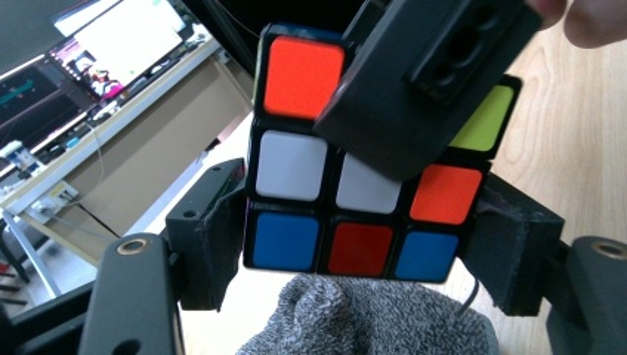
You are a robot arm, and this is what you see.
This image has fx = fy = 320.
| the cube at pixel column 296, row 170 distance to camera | 80 millimeters |
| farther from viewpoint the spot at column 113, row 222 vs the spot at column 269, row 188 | The spot at column 113, row 222 |
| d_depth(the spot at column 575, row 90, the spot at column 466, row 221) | 153 millimeters |
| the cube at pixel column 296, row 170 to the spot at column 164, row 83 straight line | 1779 millimeters |
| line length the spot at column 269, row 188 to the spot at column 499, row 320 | 146 millimeters |
